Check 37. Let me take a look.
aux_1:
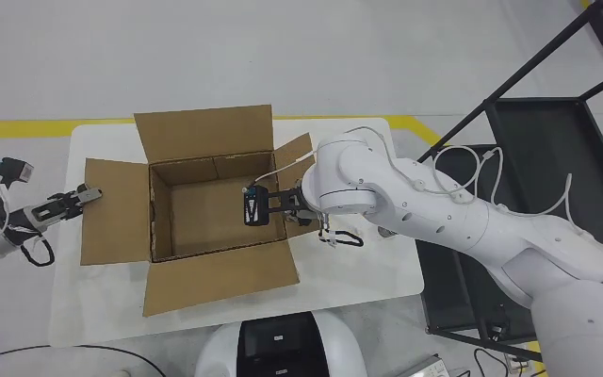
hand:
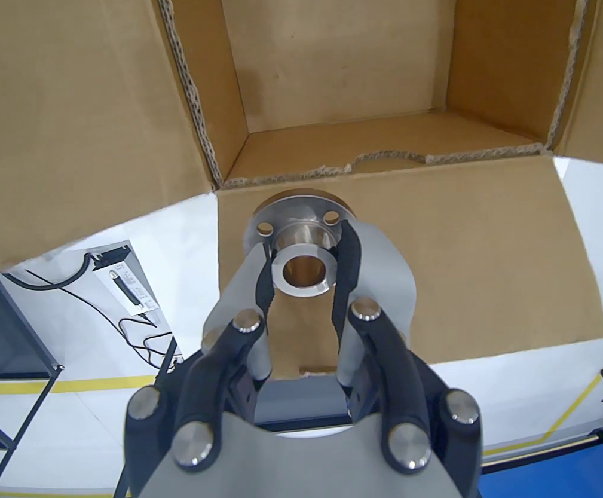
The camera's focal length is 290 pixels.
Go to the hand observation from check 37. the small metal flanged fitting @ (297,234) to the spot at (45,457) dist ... 2.813m
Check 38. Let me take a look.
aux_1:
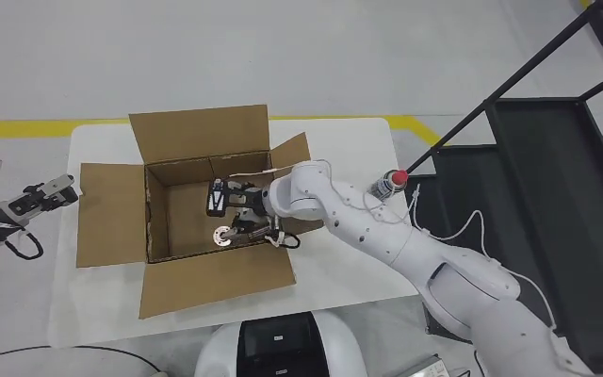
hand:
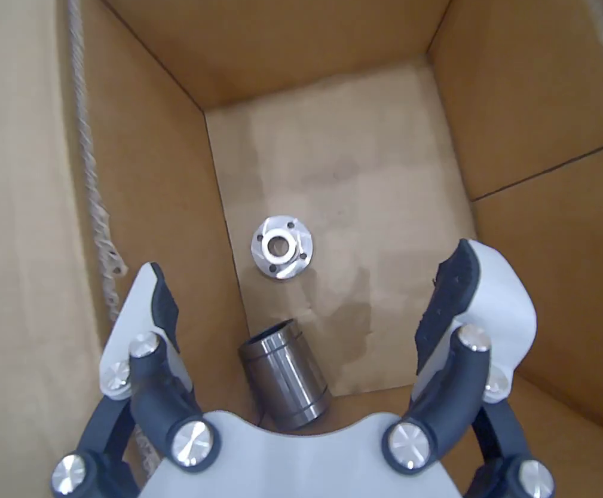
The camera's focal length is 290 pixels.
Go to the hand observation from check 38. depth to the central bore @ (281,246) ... 0.253m
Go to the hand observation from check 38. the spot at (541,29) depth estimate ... 0.122m
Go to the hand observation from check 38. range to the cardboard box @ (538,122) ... 0.141m
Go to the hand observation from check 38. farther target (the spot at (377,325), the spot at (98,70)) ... the spot at (377,325)
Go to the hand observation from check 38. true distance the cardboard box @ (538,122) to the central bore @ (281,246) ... 0.196m
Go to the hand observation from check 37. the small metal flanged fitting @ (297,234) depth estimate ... 0.124m
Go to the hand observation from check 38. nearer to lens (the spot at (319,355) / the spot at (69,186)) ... the spot at (69,186)
